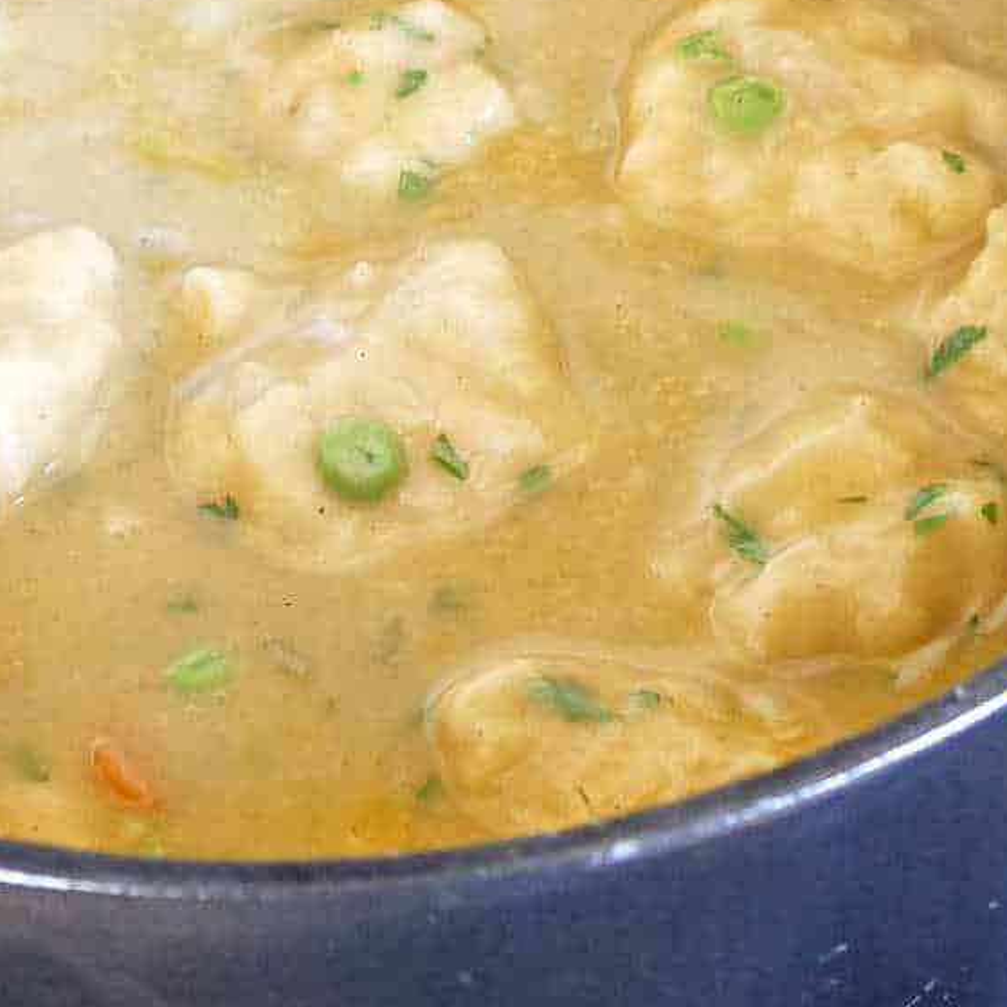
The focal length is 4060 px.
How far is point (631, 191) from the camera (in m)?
0.545
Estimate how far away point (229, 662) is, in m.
0.495
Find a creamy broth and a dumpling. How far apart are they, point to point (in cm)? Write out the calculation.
Creamy broth: pixel (357, 254), depth ~ 54.2 cm
Dumpling: pixel (390, 377), depth ~ 51.3 cm
Offset in the image plane ~ 1.6 cm
Depth offset = 54.2 - 51.3 = 2.9 cm
Distance = sqrt(offset in the image plane**2 + depth offset**2) = sqrt(1.6**2 + 2.9**2) = 3.3 cm
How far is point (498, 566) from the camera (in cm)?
50.3
